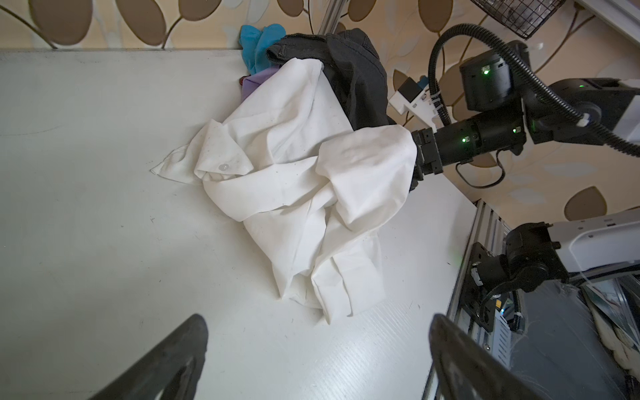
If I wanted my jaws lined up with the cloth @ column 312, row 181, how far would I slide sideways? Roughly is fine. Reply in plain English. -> To be in line with the cloth @ column 312, row 181, the fingertips should slide 6 mm to the left.
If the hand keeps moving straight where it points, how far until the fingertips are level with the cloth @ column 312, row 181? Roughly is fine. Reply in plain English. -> To be level with the cloth @ column 312, row 181, the gripper must still advance 202 mm.
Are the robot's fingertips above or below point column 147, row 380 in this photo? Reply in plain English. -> In the photo, the robot's fingertips are above point column 147, row 380.
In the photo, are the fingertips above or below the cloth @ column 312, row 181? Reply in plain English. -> In the photo, the fingertips are below the cloth @ column 312, row 181.
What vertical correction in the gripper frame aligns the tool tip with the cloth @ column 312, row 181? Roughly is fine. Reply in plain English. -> The gripper's vertical error to the cloth @ column 312, row 181, expressed in its own frame, is 21 mm down.
